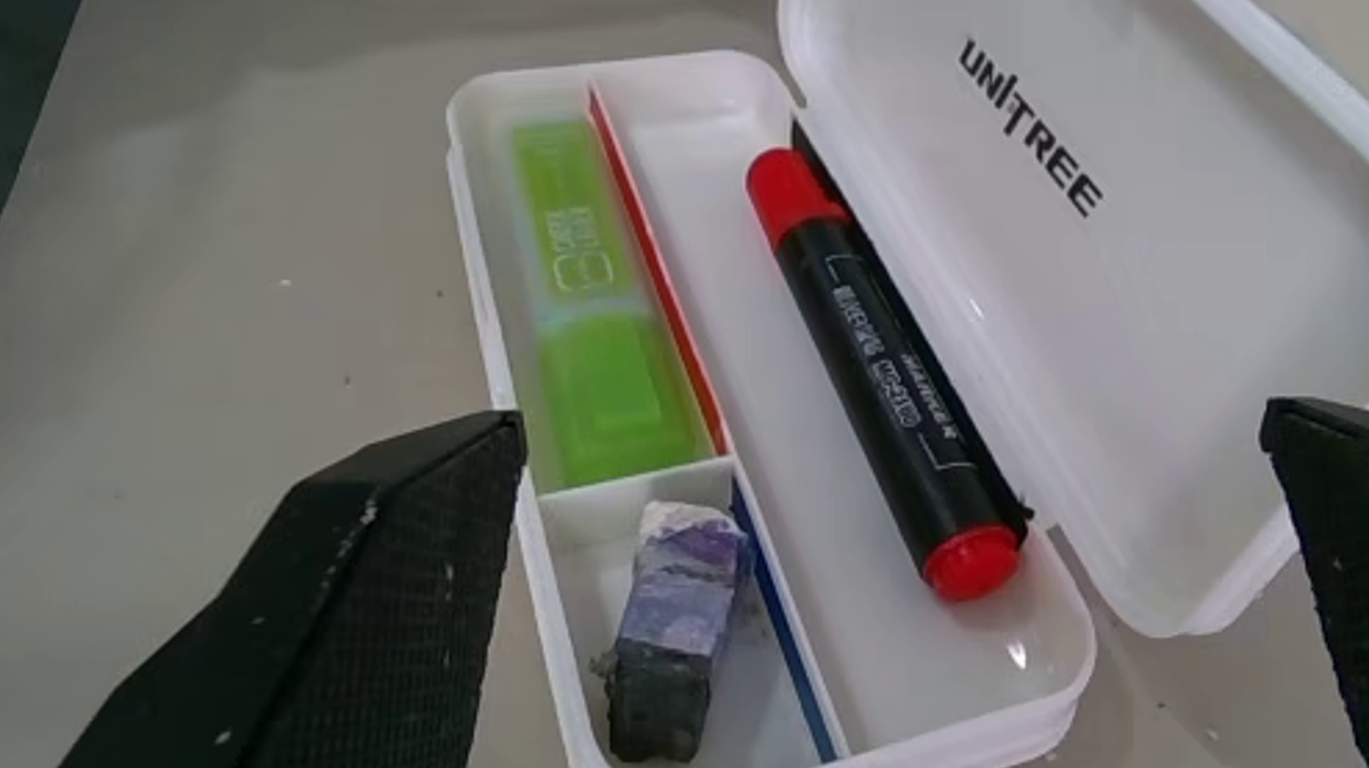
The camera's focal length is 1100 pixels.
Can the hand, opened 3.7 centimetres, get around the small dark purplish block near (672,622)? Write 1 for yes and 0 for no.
1

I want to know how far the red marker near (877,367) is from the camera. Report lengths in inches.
Approx. 8.6 inches.

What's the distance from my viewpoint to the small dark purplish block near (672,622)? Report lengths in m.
Approx. 0.179 metres.

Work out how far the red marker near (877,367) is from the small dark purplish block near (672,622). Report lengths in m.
Approx. 0.068 metres.

